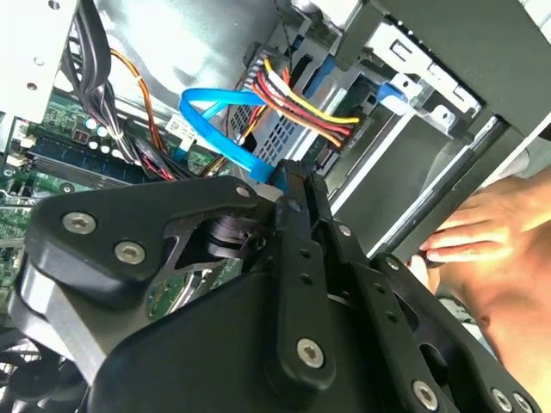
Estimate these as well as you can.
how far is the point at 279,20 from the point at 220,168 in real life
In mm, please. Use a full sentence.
The straight-line distance between the point at 220,168 and the point at 279,20 is 130 mm.
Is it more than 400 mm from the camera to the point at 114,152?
No
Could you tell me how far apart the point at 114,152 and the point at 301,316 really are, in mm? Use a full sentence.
The real-world distance between the point at 114,152 and the point at 301,316 is approximately 261 mm.
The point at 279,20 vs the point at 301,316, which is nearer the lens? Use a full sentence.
Of the point at 279,20 and the point at 301,316, the shallower in depth is the point at 301,316.
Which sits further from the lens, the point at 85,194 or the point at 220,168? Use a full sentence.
Of the two, the point at 220,168 and the point at 85,194, the farther is the point at 220,168.
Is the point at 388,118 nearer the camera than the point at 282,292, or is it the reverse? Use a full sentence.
Comparing how far the point at 388,118 and the point at 282,292 are from the camera, the nearer is the point at 282,292.
